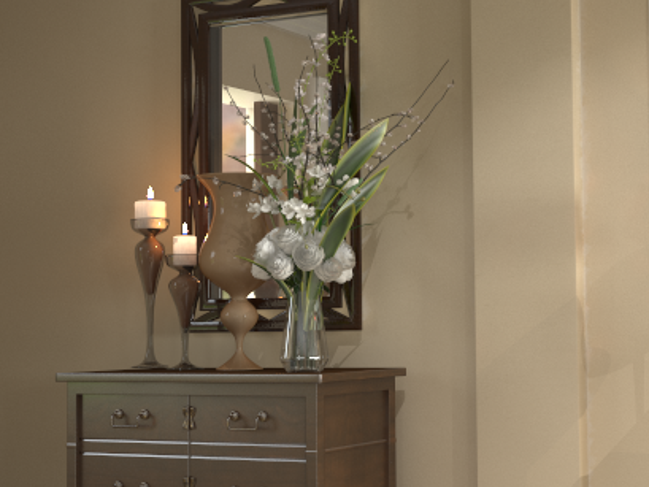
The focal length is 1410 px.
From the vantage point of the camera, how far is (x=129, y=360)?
169 inches

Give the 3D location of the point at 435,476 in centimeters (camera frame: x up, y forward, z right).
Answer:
(-62, 374, 30)

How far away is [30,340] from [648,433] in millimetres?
2024

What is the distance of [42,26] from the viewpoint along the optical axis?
454 centimetres

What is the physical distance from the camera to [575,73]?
3.53 metres

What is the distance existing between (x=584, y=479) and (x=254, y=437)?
83cm

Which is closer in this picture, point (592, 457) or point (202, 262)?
point (592, 457)

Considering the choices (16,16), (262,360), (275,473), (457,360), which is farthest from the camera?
(16,16)

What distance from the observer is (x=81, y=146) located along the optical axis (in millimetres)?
4433

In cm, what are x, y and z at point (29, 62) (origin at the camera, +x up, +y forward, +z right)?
(57, 456, -92)

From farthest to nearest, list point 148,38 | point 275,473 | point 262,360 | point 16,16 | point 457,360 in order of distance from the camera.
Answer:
point 16,16 → point 148,38 → point 262,360 → point 457,360 → point 275,473

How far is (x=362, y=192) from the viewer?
11.9 ft

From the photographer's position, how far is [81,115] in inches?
175

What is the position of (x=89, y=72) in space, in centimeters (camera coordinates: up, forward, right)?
(53, 443, -71)

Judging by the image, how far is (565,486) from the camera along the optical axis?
3.47 metres

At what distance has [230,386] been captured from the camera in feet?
11.6

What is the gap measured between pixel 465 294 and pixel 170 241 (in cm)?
99

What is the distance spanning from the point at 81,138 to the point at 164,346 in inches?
28.0

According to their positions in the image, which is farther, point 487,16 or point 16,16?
point 16,16

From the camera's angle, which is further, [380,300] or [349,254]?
[380,300]

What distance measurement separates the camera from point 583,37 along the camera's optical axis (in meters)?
3.56

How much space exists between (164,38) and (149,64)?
89 millimetres

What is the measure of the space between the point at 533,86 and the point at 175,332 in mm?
1339
